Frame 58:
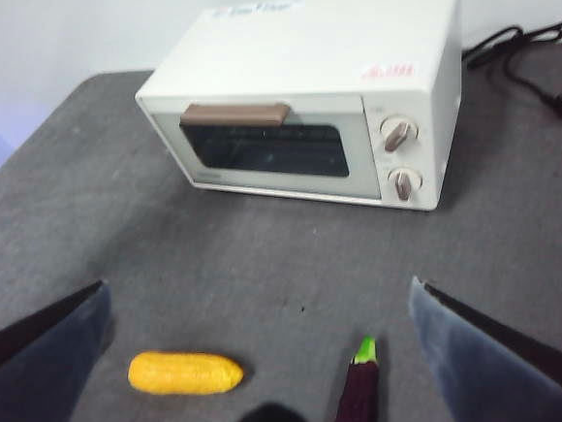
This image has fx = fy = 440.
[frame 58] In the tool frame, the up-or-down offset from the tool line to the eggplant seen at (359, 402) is 9.6 in down.
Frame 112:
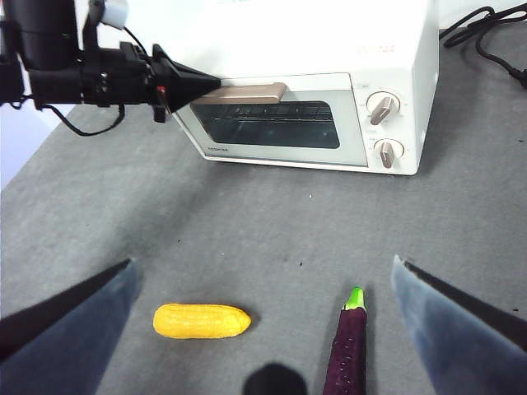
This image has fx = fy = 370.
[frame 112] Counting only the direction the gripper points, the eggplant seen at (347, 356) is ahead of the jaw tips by 7.4 in.
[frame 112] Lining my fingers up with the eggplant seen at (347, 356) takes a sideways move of 3.2 in right.
